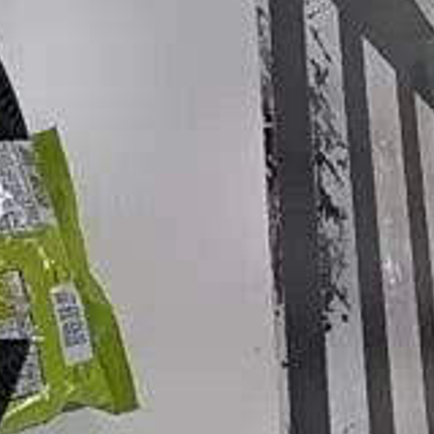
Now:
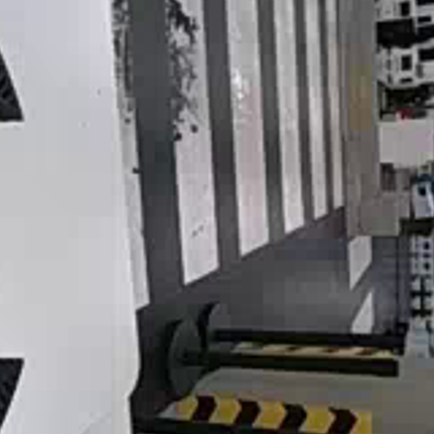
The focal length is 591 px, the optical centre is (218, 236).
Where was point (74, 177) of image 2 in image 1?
out of view
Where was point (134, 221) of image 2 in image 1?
[281, 418]
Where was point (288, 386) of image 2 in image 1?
out of view
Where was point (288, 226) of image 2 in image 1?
out of view
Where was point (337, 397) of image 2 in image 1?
out of view
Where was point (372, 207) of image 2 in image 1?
out of view
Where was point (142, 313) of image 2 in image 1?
out of view
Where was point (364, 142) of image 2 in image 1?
out of view
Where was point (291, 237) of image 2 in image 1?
out of view
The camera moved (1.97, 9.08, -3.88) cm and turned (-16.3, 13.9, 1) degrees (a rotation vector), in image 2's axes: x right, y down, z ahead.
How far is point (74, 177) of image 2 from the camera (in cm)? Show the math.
In image 1: out of view, so can't triangulate
Estimated depth ≈ 54.5 cm
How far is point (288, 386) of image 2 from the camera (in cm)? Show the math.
In image 1: out of view, so can't triangulate
Estimated depth ≈ 257.3 cm
